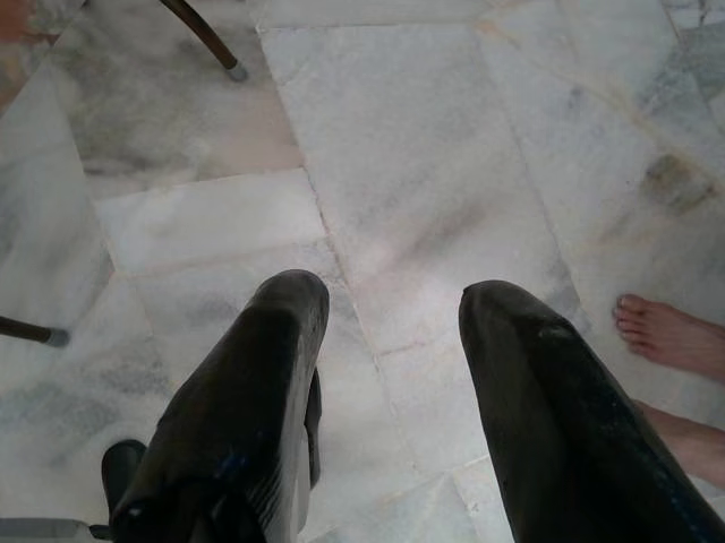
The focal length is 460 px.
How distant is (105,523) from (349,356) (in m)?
0.410

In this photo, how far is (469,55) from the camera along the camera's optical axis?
2.382ft

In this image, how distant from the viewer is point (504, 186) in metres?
0.709

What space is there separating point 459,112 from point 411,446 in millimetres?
514

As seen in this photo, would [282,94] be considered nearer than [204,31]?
No

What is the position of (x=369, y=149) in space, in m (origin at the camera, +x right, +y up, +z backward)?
(0.014, 0.185, -0.704)

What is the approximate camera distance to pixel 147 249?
2.221 feet

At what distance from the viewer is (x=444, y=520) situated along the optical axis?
661mm

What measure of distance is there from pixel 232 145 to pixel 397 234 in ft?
0.936

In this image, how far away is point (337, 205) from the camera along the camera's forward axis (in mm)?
694

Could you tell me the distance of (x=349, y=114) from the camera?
708 mm

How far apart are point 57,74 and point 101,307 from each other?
36.9cm

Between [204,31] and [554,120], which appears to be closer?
[204,31]

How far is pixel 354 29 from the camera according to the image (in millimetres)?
721

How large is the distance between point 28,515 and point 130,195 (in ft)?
1.545

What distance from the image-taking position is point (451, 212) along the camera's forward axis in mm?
701

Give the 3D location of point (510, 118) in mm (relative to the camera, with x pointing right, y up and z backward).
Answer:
(237, 240, -720)

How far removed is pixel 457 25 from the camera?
73.0 cm

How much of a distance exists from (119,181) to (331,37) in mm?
395

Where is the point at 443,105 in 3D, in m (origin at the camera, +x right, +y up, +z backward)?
(0.131, 0.258, -0.717)
